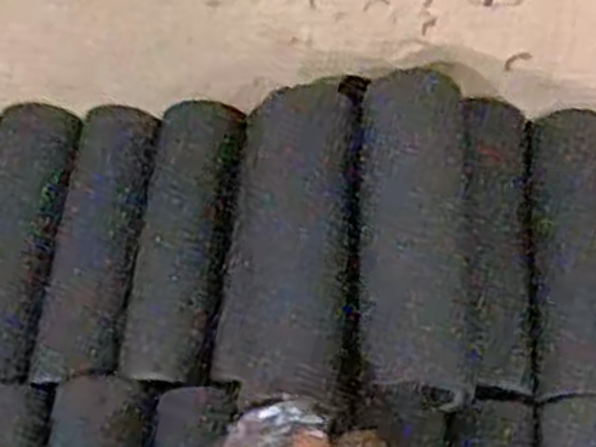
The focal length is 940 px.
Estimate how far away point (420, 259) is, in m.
0.479
